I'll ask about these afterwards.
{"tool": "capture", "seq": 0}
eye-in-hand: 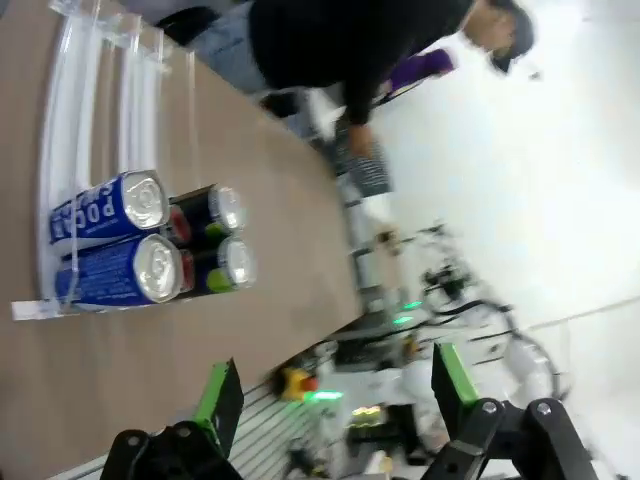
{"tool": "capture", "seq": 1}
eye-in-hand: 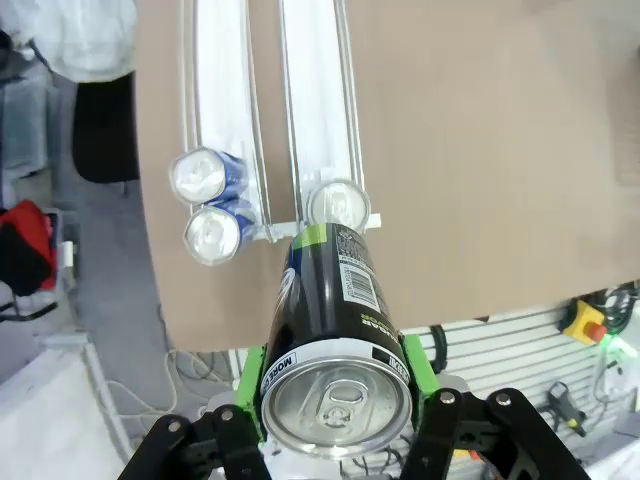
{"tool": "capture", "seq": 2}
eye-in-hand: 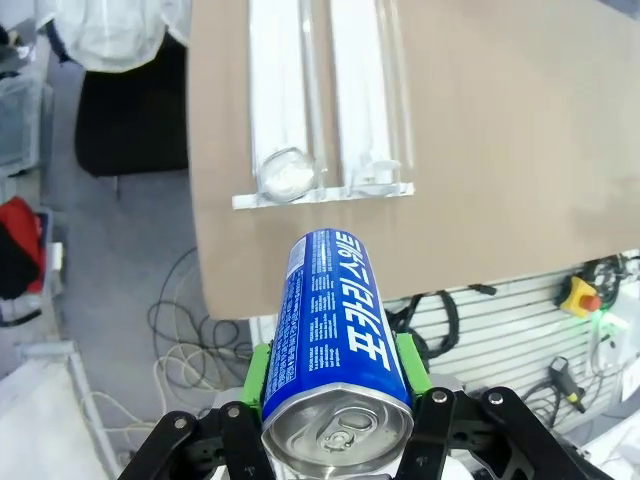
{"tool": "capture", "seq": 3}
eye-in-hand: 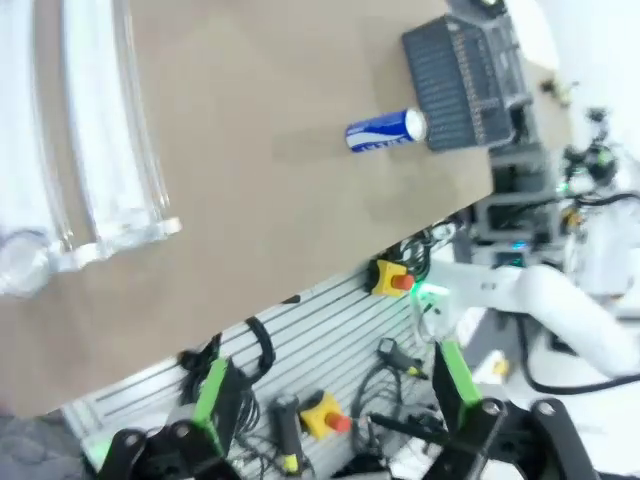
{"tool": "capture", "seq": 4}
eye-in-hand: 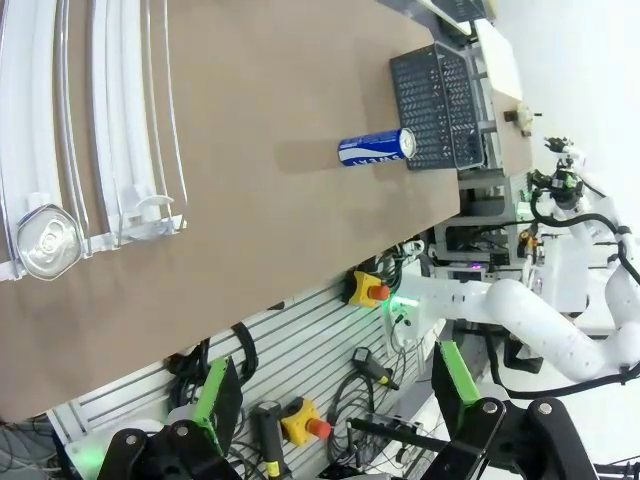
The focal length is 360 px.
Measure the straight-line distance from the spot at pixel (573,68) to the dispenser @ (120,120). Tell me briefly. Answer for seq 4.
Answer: About 394.2 centimeters.
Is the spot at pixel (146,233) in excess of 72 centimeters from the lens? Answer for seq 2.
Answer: Yes
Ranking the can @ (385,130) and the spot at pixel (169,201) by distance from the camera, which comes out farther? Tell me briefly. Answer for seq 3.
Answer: The can @ (385,130).
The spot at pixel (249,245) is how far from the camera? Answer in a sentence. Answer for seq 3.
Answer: The spot at pixel (249,245) sits about 49.3 centimeters away.
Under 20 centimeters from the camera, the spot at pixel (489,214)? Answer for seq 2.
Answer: No
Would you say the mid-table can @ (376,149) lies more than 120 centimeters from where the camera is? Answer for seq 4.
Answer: No
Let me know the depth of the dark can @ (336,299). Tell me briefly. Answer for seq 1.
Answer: About 13.6 centimeters from the camera.
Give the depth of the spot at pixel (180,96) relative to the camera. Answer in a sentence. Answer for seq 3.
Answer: The depth is 41.1 centimeters.
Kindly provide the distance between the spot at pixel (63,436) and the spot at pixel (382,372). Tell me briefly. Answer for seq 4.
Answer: 79.7 centimeters
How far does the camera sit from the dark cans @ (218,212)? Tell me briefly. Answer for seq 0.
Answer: About 34.1 centimeters from the camera.
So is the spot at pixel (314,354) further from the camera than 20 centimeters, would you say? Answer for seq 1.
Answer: No
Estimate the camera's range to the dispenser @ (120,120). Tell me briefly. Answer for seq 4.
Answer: Approximately 34.7 centimeters.
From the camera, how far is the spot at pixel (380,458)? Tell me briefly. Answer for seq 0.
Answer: About 123.6 centimeters.
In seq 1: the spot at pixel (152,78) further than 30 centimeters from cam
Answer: Yes
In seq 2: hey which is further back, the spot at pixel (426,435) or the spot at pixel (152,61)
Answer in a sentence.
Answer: The spot at pixel (152,61) is further away.
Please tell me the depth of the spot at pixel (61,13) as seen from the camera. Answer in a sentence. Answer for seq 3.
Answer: The camera is 28.3 centimeters from the spot at pixel (61,13).
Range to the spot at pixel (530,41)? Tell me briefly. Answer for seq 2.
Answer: Depth: 50.2 centimeters.
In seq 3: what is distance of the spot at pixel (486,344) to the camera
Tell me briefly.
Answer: Somewhere near 303.2 centimeters.
